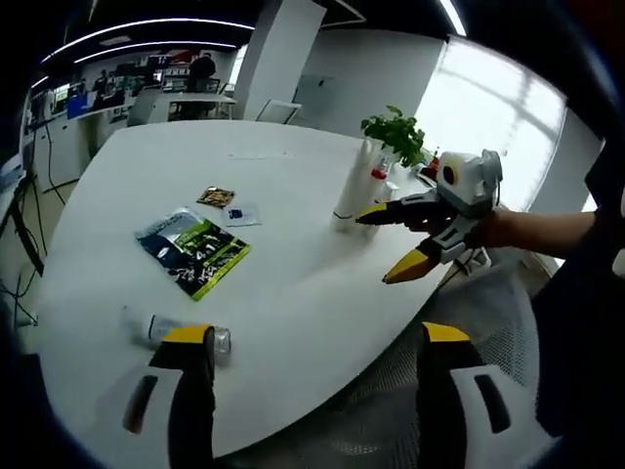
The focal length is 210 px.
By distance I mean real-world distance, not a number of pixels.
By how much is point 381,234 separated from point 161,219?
44.6 cm

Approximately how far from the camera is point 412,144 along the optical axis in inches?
35.93

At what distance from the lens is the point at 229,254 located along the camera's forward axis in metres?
0.27

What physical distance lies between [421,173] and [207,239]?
1538 mm

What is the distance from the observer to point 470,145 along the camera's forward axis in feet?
5.65

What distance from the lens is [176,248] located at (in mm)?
243

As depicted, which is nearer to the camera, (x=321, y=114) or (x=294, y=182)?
(x=294, y=182)

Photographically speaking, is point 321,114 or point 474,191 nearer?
point 474,191

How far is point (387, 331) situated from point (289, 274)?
162 millimetres

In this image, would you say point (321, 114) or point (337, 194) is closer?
point (337, 194)

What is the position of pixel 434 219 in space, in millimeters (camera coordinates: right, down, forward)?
(158, -19, 246)

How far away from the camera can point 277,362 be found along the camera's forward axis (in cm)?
18.3

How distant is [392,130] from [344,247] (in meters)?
0.85

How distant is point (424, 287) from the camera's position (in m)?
0.35

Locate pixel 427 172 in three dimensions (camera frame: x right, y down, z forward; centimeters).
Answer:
(84.7, -47.0, 137.5)

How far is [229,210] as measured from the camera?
0.35 m

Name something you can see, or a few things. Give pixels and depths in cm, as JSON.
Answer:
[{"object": "fallen bottle", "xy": [164, 327], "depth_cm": 13.9}]

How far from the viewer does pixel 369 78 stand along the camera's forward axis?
227.7 cm
